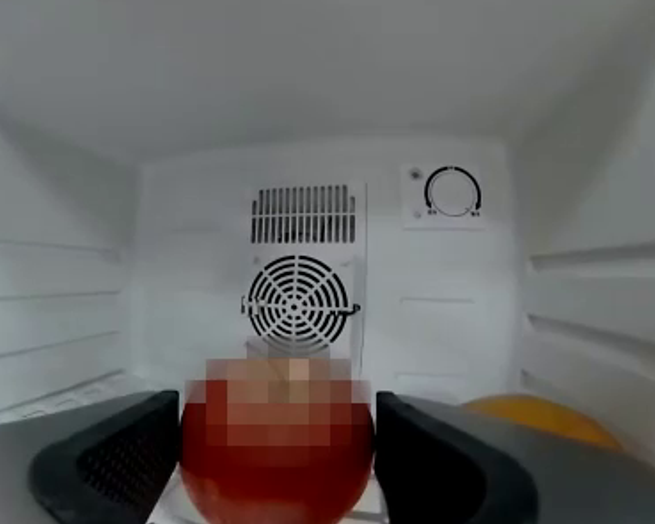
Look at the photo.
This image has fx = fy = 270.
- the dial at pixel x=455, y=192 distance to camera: 0.204 m
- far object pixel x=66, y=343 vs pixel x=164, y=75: pixel x=66, y=343
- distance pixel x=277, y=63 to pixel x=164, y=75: 0.067 m
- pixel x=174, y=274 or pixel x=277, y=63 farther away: pixel x=174, y=274
